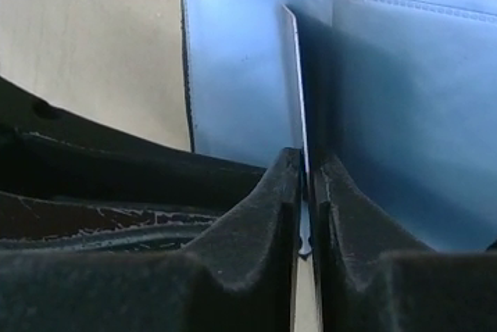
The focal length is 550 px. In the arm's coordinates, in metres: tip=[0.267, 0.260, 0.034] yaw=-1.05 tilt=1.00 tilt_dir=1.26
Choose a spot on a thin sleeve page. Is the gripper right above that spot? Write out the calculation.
Thin sleeve page: at (295, 67)
Spot straight below the gripper: (362, 140)
Gap right in the image: about -0.017 m
Gap up in the image: about 0.021 m
Image right, in the arm's axes = (cos(yaw), sin(yaw)) = (cos(-1.05), sin(-1.05)) = (0.498, -0.867)
Image up, in the arm's axes = (-sin(yaw), cos(yaw)) = (0.867, 0.498)
Move = gap right * image right + gap up * image up = -0.017 * (0.498, -0.867) + 0.021 * (0.867, 0.498) = (0.010, 0.025) m
New position = tip + move = (0.267, 0.260) + (0.010, 0.025) = (0.277, 0.285) m
Distance to move = sqrt(0.010^2 + 0.025^2) = 0.027 m
Lined up (within 0.02 m)? 0.027 >= 0.02, so no
